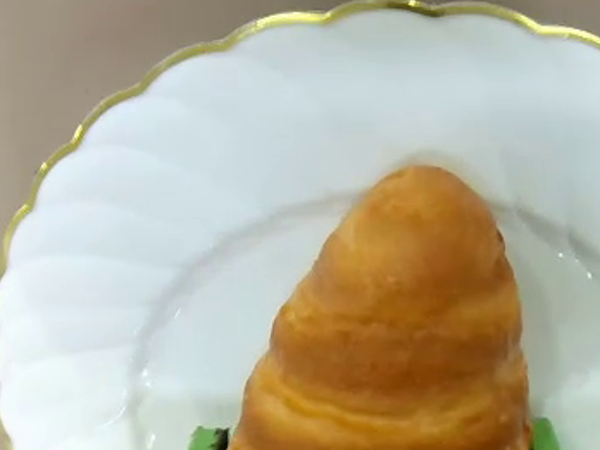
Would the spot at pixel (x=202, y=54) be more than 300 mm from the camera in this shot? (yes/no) No.
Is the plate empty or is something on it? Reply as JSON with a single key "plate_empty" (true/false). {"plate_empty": false}
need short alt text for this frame Golden-brown pastry on a white plate with a gold rim
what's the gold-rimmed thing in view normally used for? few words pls Serving food
